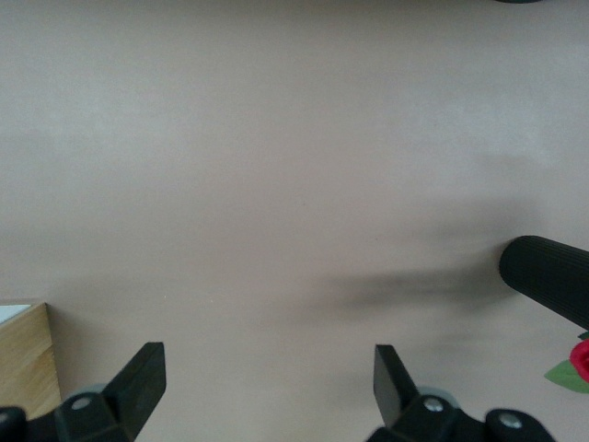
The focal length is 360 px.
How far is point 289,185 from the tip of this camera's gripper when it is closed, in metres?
0.37

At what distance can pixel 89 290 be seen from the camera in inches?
20.86

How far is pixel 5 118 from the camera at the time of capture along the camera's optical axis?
481mm

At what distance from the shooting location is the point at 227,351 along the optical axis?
0.56 m

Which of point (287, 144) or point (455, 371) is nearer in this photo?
point (287, 144)

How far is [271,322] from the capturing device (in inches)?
21.66

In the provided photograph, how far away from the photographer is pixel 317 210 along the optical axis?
52.1 cm

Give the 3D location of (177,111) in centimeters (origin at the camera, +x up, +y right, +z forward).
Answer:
(15.2, -16.5, 48.8)

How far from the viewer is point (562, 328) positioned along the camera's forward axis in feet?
1.87

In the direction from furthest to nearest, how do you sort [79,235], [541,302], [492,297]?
[492,297], [79,235], [541,302]

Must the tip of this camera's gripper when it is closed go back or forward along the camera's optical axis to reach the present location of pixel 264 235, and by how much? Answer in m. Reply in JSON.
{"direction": "forward", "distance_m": 0.361}

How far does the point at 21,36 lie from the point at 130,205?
25.5 centimetres

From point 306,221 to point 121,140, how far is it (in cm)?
28.3

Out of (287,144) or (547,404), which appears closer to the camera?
(287,144)

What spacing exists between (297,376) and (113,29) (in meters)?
0.57

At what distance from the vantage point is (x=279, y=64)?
0.48 metres

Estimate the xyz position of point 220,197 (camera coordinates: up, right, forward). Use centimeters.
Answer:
(3.6, -11.0, 51.2)

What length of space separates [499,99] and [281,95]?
0.31 meters

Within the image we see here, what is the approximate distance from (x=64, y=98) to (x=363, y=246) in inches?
18.36

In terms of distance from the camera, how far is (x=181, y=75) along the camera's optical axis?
1.573 ft

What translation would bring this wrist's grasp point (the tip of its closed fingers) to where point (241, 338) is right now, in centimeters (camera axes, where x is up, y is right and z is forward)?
(-12.1, -7.5, 39.0)

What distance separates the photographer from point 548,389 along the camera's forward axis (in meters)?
0.59

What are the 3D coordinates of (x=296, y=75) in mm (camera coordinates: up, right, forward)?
(200, 0, 486)

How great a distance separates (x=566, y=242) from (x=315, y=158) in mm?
411

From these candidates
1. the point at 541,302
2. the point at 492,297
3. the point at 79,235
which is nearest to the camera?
the point at 541,302

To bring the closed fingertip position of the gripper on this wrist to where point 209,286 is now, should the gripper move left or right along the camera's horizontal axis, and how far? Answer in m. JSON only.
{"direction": "left", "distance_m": 0.121}
